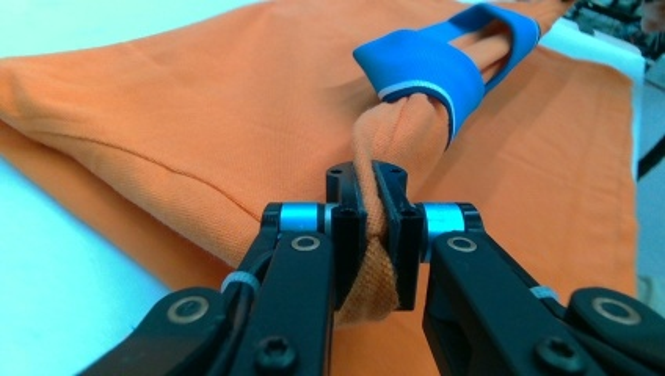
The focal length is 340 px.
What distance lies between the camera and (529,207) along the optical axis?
0.629ft

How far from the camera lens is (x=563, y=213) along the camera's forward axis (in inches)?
7.59

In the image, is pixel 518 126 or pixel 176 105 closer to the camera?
pixel 176 105

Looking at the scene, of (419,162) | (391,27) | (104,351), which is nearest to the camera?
(104,351)

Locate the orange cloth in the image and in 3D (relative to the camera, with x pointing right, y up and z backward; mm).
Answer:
(369,257), at (9, -18, -86)

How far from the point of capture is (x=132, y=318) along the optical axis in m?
0.119

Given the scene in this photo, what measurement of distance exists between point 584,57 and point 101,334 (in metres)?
0.486

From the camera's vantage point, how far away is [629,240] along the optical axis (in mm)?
185

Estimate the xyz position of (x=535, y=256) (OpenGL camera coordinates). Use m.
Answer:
(0.101, -0.034, -0.168)

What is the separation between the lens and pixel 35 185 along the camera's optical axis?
0.148m

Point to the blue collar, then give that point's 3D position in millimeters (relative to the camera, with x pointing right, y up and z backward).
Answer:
(427, 74), at (49, 59, -175)

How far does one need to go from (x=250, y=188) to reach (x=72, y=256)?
2.89 inches

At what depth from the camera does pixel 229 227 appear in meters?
0.115

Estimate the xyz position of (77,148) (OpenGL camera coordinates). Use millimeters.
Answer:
(-112, 18, -148)

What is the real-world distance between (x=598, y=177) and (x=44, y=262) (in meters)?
0.300

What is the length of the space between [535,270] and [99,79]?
0.255 m

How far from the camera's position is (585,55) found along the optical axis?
38.5cm

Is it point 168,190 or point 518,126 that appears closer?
point 168,190

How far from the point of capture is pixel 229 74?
0.227m
